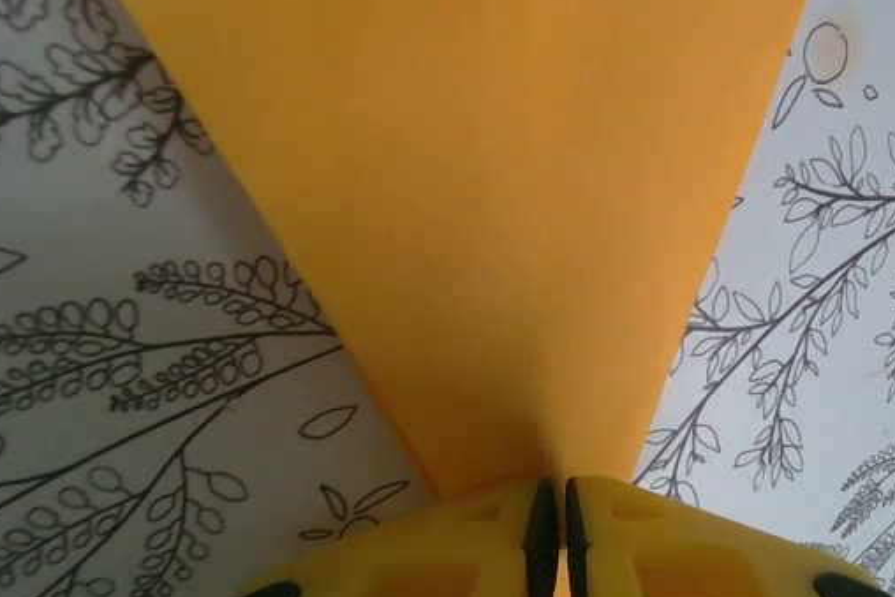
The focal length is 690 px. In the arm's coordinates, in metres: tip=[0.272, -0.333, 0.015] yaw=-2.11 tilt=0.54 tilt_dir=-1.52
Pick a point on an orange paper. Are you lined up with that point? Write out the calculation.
Orange paper: at (480, 58)
Spot straight below the gripper: (556, 505)
Gap right in the picture ≈ -0.011 m
Gap up in the picture ≈ 0.059 m
Picture right, in the arm's axes = (cos(yaw), sin(yaw)) = (cos(-2.11), sin(-2.11)) = (-0.513, -0.858)
Picture up, in the arm's axes = (-sin(yaw), cos(yaw)) = (0.858, -0.513)
Move = gap right · picture right + gap up · picture up = -0.011 · (-0.513, -0.858) + 0.059 · (0.858, -0.513) = (0.056, -0.021) m
Goal = tip + move = (0.272, -0.333) + (0.056, -0.021) = (0.328, -0.354) m
Length of the move = √(0.056² + (-0.021)²) = 0.060 m
Lined up (within 0.02 m)? 0.060 ≥ 0.02, so no
